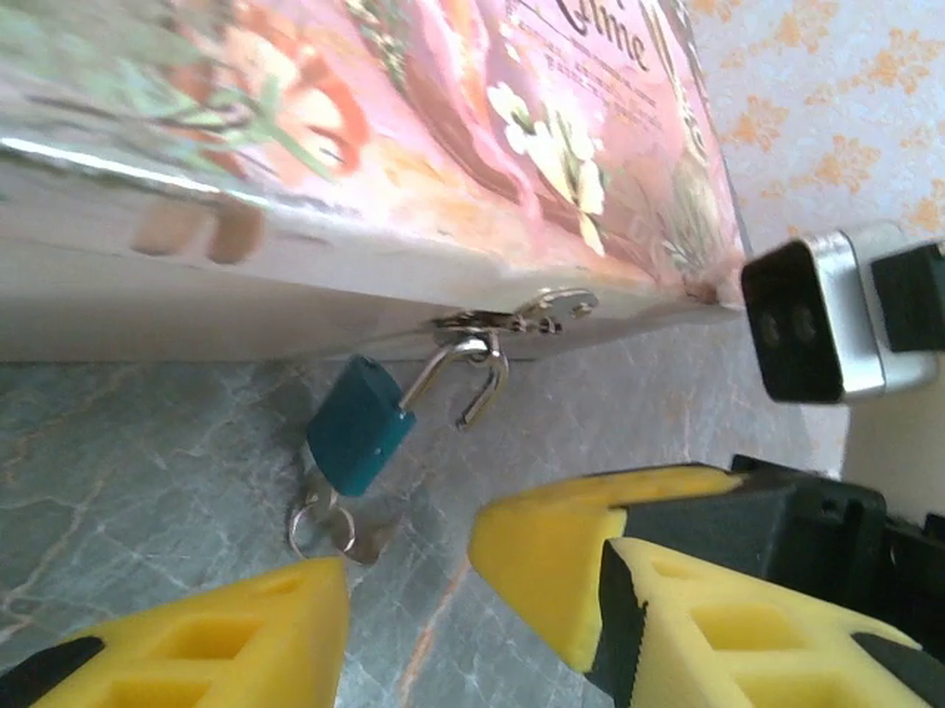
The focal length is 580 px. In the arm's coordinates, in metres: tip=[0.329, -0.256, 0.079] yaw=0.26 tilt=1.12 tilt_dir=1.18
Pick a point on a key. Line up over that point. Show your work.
Key: at (337, 528)
Spot straight below the gripper: (250, 569)
Error right in the image ≈ 0.024 m
Error up in the image ≈ 0.010 m
Image right, in the arm's axes = (cos(yaw), sin(yaw)) = (cos(0.26), sin(0.26)) = (0.966, 0.257)
Image up, in the arm's axes = (-sin(yaw), cos(yaw)) = (-0.257, 0.966)
Move = error right × image right + error up × image up = 0.024 × (0.966, 0.257) + 0.010 × (-0.257, 0.966) = (0.021, 0.016) m
New position = tip + move = (0.329, -0.256) + (0.021, 0.016) = (0.350, -0.240) m
Length of the move = √(0.021² + 0.016²) = 0.026 m
Lined up before moving (within 0.02 m)? 0.026 ≥ 0.02, so no
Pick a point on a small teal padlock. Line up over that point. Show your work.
Small teal padlock: at (355, 428)
Spot straight below the gripper: (250, 569)
Error right in the image ≈ 0.006 m
Error up in the image ≈ 0.030 m
Image right, in the arm's axes = (cos(yaw), sin(yaw)) = (cos(0.26), sin(0.26)) = (0.966, 0.257)
Image up, in the arm's axes = (-sin(yaw), cos(yaw)) = (-0.257, 0.966)
Move = error right × image right + error up × image up = 0.006 × (0.966, 0.257) + 0.030 × (-0.257, 0.966) = (-0.002, 0.031) m
New position = tip + move = (0.329, -0.256) + (-0.002, 0.031) = (0.327, -0.225) m
Length of the move = √((-0.002)² + 0.031²) = 0.031 m
Lined up before moving (within 0.02 m)? 0.031 ≥ 0.02, so no
